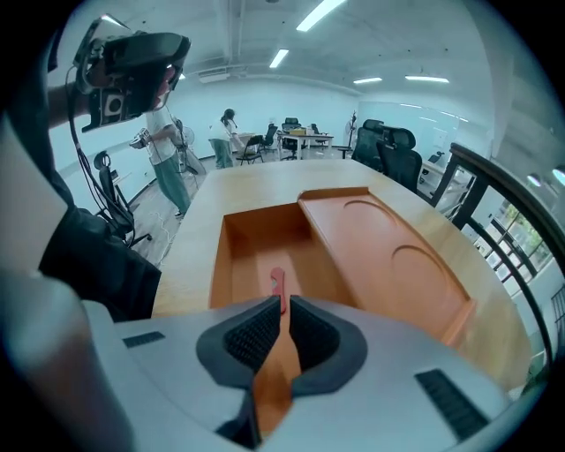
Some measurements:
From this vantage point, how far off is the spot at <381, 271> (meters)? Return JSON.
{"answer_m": 0.115}
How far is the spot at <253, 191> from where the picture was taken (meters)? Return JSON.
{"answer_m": 0.398}
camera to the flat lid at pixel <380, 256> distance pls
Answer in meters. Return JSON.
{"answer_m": 0.128}
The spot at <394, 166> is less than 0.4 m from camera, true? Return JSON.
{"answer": false}
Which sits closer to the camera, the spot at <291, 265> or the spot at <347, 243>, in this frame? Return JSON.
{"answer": "spot at <347, 243>"}
